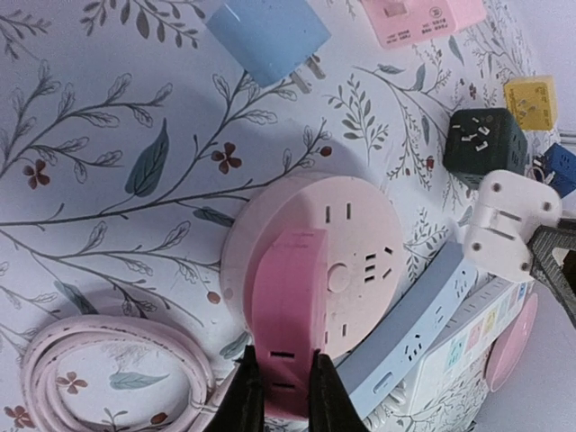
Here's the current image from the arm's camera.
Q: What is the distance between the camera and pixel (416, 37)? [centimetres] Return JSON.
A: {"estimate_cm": 15.4}
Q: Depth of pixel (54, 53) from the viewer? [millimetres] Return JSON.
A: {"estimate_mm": 92}
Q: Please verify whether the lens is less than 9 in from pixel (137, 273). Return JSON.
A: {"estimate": true}
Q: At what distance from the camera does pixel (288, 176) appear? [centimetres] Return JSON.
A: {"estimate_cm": 15.9}
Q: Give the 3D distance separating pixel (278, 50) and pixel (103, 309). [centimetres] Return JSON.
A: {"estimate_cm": 13.8}
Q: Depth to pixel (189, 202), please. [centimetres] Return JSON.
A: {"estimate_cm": 13.5}
